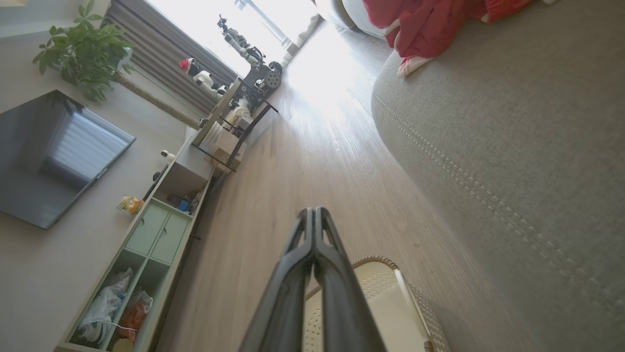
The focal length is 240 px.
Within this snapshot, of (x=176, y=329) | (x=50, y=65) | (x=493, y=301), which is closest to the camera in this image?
(x=493, y=301)

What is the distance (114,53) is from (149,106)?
0.760m

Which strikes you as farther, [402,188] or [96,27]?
[96,27]

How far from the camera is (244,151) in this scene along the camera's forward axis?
2.572m

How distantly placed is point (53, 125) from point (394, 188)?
274.5 cm

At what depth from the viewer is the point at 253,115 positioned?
3.308 metres

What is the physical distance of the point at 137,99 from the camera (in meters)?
2.863

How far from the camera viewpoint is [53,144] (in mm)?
1844

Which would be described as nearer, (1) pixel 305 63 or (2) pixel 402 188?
(2) pixel 402 188

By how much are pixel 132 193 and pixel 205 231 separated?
0.700 meters

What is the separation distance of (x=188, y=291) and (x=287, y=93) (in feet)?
6.404

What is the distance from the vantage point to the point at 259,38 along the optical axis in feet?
11.293

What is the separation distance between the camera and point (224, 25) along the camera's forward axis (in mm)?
2880

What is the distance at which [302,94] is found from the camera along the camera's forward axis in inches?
80.42

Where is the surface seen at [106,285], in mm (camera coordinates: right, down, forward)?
(-1201, 637, 1387)

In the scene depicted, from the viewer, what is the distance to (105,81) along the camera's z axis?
271.4 centimetres

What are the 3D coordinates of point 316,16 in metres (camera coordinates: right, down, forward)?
(0.069, -2.165, 3.269)

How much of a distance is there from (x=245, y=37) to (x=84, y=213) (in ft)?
9.128

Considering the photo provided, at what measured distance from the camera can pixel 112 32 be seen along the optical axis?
2842 millimetres

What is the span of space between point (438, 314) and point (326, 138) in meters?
0.931

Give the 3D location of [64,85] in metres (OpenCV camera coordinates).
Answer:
(-2.647, -0.978, 2.499)

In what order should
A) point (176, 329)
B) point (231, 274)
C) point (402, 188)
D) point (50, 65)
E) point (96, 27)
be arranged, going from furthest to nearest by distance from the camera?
point (96, 27)
point (50, 65)
point (176, 329)
point (231, 274)
point (402, 188)

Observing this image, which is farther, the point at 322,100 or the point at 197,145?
the point at 197,145
